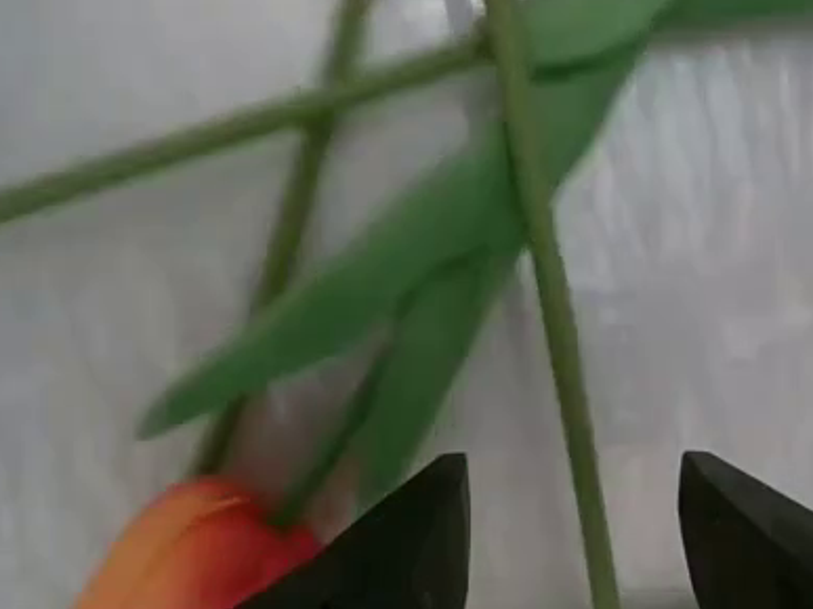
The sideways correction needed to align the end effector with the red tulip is 5.6 centimetres to the left.
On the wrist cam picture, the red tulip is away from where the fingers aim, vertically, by 0.5 centimetres down.
